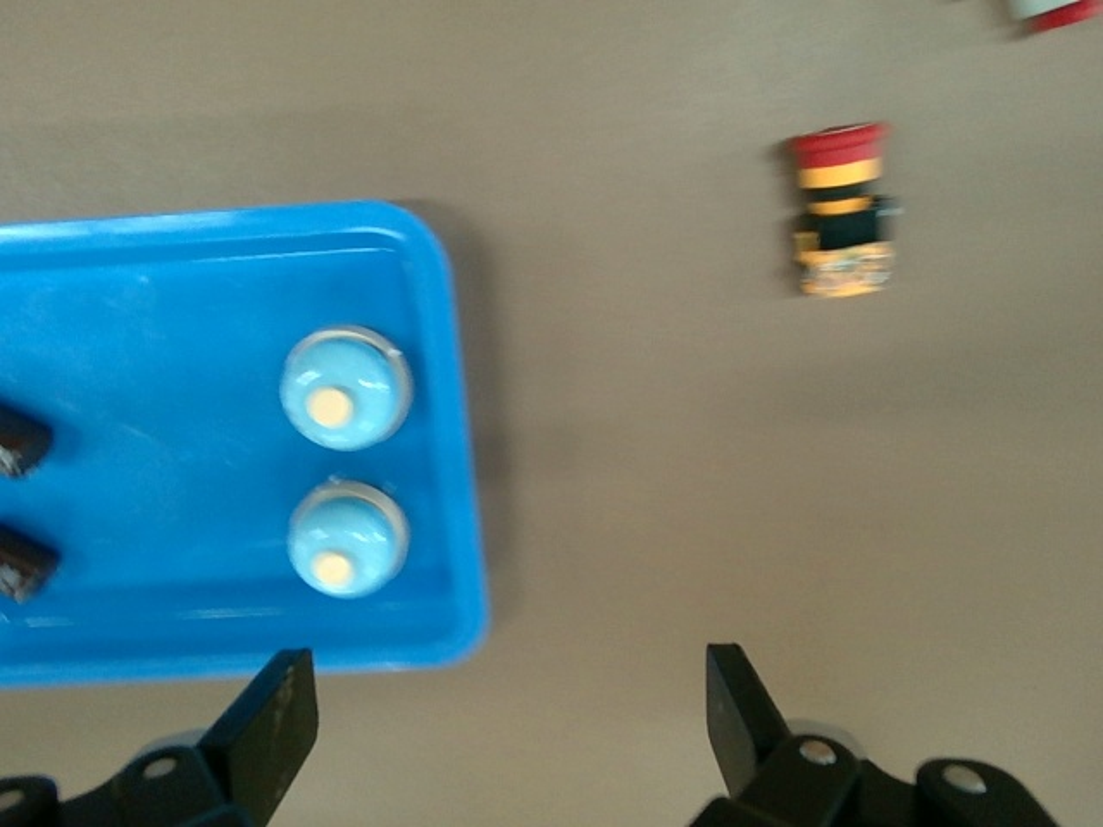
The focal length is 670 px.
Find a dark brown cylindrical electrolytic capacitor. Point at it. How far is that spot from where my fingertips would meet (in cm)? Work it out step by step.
Where the fingertips would meet: at (511, 658), depth ≈ 16.4 cm
Dark brown cylindrical electrolytic capacitor: at (24, 438), depth ≈ 35.5 cm
Ahead = object depth − fingertip depth = 35.5 − 16.4 = 19.1 cm
Right of the fingertips ≈ -27.5 cm
Down from the fingertips ≈ -4.8 cm
Total distance = √(ahead² + right² + down²) = √(19.1² + (-27.5)² + (-4.8)²) = 33.8 cm
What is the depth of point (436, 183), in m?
0.332
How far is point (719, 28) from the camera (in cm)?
30.9
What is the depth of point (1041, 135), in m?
0.326
